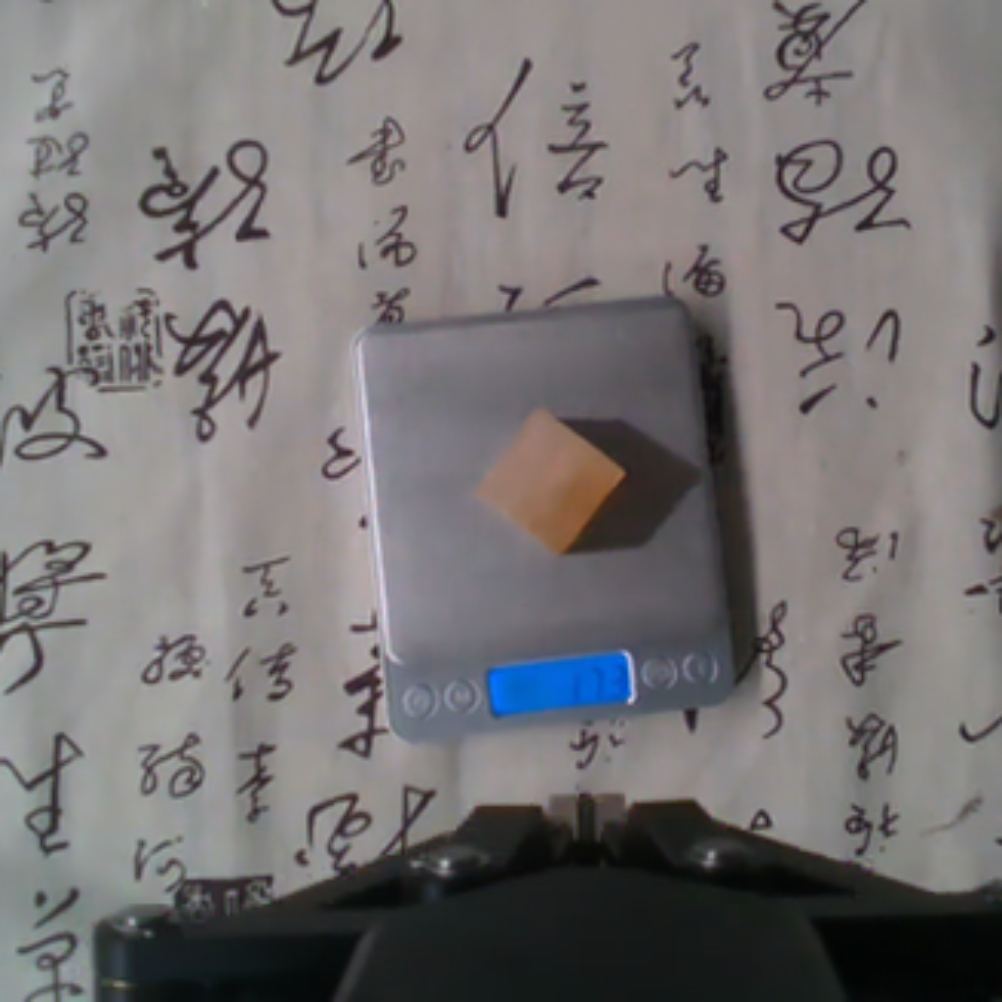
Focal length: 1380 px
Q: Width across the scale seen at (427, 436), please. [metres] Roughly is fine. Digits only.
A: 0.11
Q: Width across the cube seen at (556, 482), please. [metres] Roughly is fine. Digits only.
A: 0.03
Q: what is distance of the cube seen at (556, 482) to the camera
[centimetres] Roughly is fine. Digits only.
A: 38
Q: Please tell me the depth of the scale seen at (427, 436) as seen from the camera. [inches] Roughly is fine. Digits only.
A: 16
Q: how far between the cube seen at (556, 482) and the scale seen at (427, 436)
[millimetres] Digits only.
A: 53
